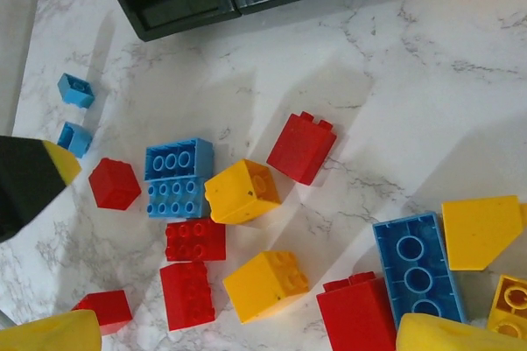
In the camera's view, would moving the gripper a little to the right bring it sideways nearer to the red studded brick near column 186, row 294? no
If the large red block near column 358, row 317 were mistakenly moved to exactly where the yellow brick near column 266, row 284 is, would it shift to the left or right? left
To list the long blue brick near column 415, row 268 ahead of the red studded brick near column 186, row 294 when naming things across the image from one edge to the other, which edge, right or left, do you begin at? right
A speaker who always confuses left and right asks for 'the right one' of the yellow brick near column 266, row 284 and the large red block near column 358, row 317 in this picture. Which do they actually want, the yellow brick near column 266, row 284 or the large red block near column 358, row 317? the yellow brick
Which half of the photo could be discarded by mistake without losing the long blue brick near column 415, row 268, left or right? left
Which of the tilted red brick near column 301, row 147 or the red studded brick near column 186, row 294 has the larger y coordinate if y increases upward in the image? the tilted red brick
